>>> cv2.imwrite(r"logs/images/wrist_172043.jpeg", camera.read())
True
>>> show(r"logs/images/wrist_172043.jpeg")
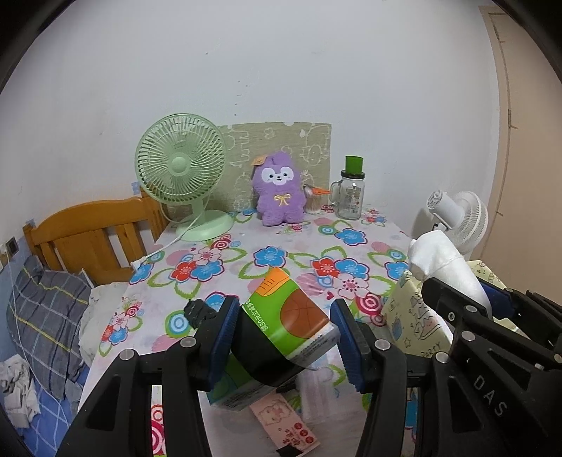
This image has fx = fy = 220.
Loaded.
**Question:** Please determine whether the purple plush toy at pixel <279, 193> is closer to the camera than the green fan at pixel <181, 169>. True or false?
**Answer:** false

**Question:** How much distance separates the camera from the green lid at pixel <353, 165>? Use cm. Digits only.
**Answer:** 55.7

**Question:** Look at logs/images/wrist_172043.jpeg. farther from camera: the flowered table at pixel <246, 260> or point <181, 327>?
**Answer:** flowered table at pixel <246, 260>

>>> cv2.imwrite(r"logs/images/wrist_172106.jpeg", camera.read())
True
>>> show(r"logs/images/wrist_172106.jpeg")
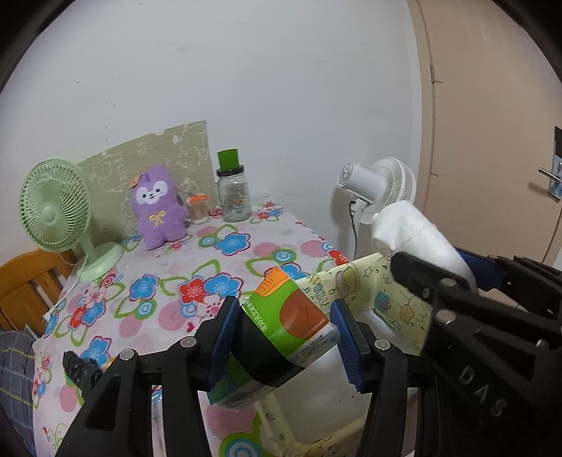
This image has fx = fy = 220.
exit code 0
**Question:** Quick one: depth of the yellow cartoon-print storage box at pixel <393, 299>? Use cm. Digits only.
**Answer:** 23.5

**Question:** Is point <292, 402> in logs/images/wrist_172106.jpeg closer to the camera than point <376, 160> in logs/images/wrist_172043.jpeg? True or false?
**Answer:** true

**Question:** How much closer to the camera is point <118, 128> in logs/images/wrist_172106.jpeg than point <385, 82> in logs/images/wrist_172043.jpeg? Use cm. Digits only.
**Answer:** 13.0

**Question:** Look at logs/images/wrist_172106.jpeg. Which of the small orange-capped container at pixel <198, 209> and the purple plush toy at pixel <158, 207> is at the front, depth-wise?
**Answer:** purple plush toy

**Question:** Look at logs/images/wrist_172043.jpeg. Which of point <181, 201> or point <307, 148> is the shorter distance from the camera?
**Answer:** point <181, 201>

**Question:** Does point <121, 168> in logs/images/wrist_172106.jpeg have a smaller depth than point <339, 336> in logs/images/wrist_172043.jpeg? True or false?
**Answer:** false

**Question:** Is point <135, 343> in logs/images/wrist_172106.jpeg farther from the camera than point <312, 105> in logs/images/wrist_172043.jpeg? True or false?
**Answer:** false

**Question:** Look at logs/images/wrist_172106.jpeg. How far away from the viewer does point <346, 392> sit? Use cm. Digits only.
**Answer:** 18.9

